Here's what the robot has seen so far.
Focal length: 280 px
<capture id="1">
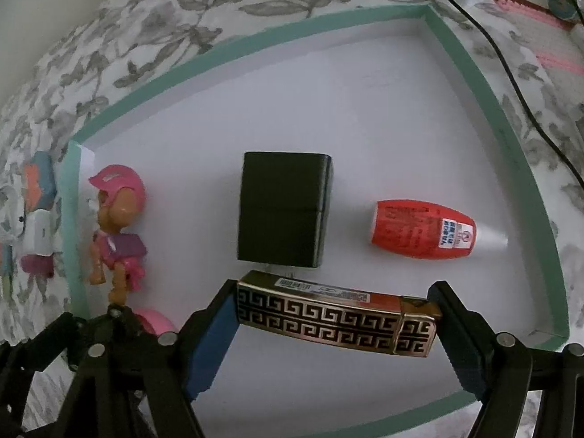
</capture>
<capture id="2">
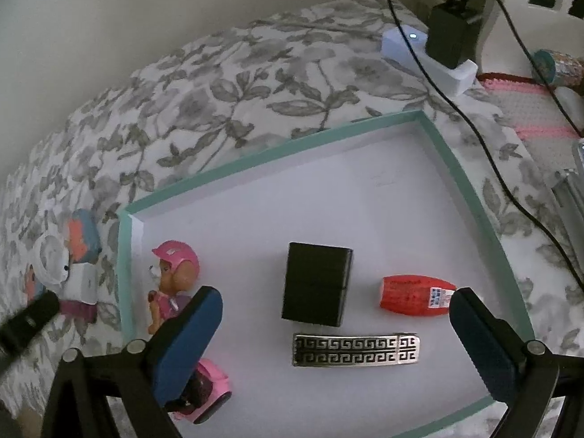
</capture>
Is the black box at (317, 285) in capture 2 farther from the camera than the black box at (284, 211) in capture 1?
yes
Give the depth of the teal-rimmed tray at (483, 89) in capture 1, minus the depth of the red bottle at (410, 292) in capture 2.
-32 millimetres
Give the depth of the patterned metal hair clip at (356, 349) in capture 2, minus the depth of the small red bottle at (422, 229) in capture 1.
28 millimetres
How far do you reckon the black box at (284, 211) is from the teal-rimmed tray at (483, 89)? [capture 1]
134 millimetres
